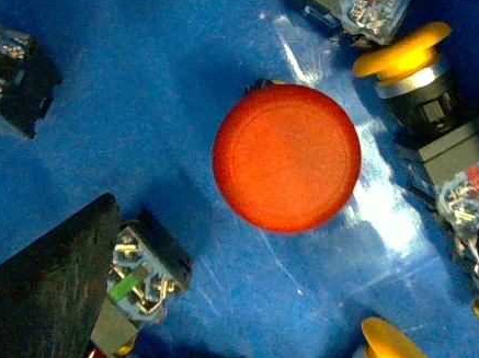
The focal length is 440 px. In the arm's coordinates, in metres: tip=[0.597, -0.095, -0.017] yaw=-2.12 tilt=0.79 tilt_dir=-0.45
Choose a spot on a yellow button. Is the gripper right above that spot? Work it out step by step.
Yellow button: pixel (407, 58)
Spot straight below the gripper: (295, 214)
Offset right in the image ≈ 0.038 m
Offset up in the image ≈ 0.054 m
Image right, in the arm's axes = (cos(yaw), sin(yaw)) = (cos(-2.12), sin(-2.12)) = (-0.522, -0.853)
Image up, in the arm's axes = (-sin(yaw), cos(yaw)) = (0.853, -0.522)
Move = offset right * image right + offset up * image up = 0.038 * (-0.522, -0.853) + 0.054 * (0.853, -0.522) = (0.026, -0.061) m
Target = tip + move = (0.597, -0.095) + (0.026, -0.061) = (0.623, -0.156) m
Distance to move = sqrt(0.026^2 + (-0.061)^2) = 0.066 m
Lined up (within 0.02 m)? 0.066 >= 0.02, so no
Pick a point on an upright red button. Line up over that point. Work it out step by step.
Upright red button: pixel (286, 156)
Spot straight below the gripper: (295, 214)
Offset right in the image ≈ -0.002 m
Offset up in the image ≈ 0.013 m
Image right, in the arm's axes = (cos(yaw), sin(yaw)) = (cos(-2.12), sin(-2.12)) = (-0.522, -0.853)
Image up, in the arm's axes = (-sin(yaw), cos(yaw)) = (0.853, -0.522)
Move = offset right * image right + offset up * image up = -0.002 * (-0.522, -0.853) + 0.013 * (0.853, -0.522) = (0.012, -0.005) m
Target = tip + move = (0.597, -0.095) + (0.012, -0.005) = (0.609, -0.100) m
Distance to move = sqrt(0.012^2 + (-0.005)^2) = 0.013 m
Lined up before moving (within 0.02 m)? 0.013 < 0.02, so yes
